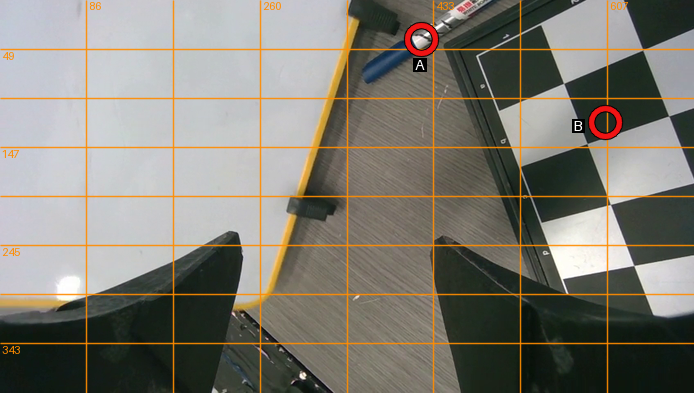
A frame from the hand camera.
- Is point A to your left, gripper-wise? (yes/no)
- No.
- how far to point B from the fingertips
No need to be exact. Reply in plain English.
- From the fingertips, the distance to point B comes to 16 cm.
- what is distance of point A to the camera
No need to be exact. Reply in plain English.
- From the look of it, point A is 23 cm from the camera.
